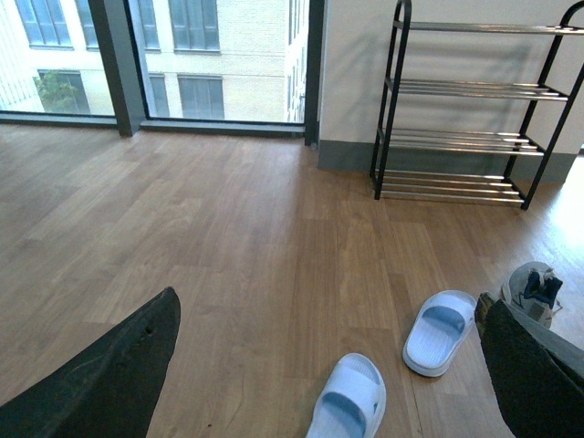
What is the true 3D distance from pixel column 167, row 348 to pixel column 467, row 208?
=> approx. 1.217 m
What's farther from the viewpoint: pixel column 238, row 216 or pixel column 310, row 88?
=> pixel column 310, row 88
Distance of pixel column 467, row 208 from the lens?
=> approx. 1.152 m
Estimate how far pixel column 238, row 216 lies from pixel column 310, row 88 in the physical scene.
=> approx. 0.700 m
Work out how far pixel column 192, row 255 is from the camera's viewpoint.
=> approx. 0.923 m
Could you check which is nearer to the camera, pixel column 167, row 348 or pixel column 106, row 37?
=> pixel column 167, row 348
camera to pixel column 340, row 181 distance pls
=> approx. 1.304 m
